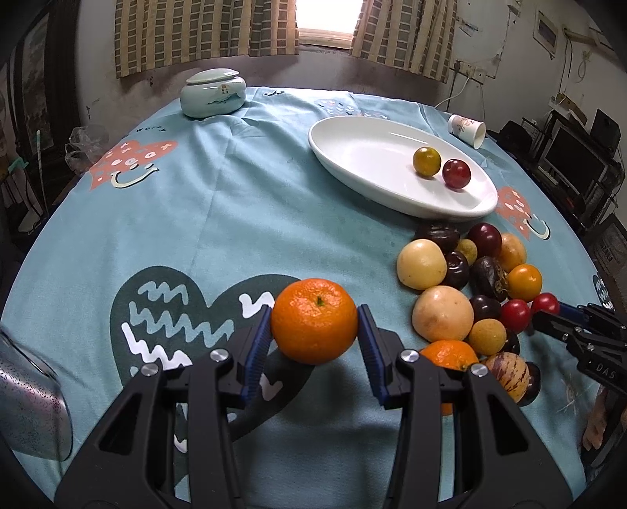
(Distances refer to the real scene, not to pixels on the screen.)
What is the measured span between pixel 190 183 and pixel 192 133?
149 millimetres

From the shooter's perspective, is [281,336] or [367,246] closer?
[281,336]

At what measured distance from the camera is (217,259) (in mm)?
170

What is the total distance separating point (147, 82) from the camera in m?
0.747

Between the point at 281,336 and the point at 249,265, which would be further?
the point at 249,265

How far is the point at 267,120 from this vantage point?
0.337 metres

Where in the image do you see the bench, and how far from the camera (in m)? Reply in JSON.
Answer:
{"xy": [235, 219], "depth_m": 0.200}

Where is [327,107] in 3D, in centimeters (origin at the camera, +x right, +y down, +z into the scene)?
(3.0, -28.8, 43.4)

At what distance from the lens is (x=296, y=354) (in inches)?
4.17

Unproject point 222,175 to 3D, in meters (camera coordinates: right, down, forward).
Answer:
(-0.098, -0.079, 0.240)

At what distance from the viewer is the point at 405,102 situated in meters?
0.548

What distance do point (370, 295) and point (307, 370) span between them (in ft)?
0.233

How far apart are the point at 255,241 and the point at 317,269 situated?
5.4 cm

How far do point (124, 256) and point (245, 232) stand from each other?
110 millimetres

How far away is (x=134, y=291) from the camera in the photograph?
138 millimetres

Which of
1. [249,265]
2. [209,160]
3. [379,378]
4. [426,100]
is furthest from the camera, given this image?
[426,100]

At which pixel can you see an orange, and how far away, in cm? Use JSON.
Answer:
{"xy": [314, 326], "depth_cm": 10.2}

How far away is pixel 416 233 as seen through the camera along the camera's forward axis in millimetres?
196

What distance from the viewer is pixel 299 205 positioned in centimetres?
22.0
